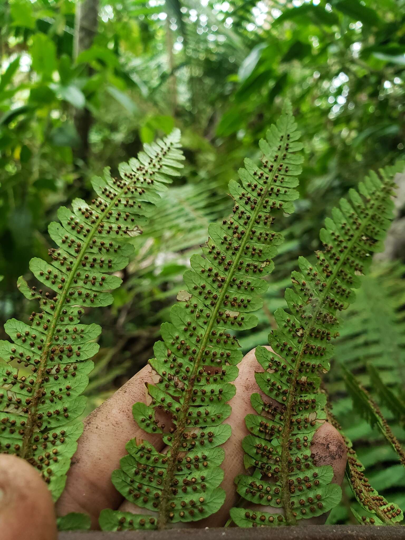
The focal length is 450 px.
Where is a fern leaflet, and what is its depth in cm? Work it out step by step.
Pixel: (207, 347)
Edges: (148, 525), (288, 104)
Apparent size = sqrt((288 - 148)^2 + (525 - 104)^2) = 444 px
Actual size ≈ 14.0 cm
Depth = focal length * actual size / apparent size = 450 * 14.0 / 444 = 14.2 cm
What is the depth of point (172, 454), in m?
0.14
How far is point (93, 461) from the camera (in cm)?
13.6
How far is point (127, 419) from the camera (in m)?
0.14
